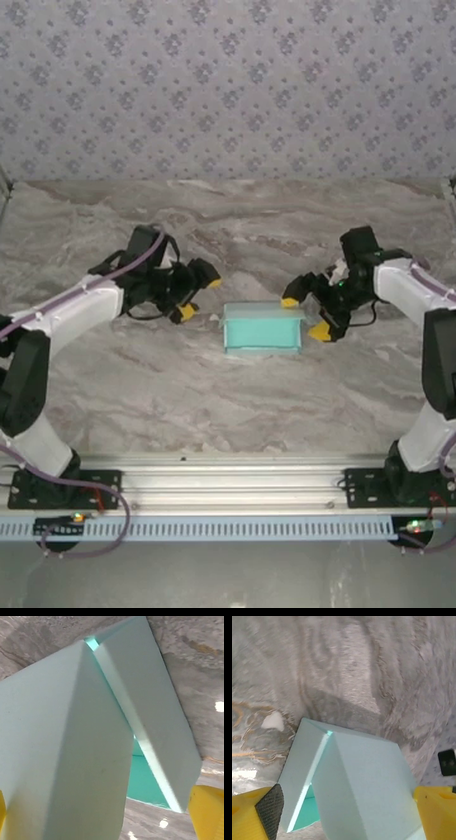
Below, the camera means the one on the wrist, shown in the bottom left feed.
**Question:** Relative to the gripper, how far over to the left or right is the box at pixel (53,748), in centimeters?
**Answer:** 1.7 centimeters to the left.

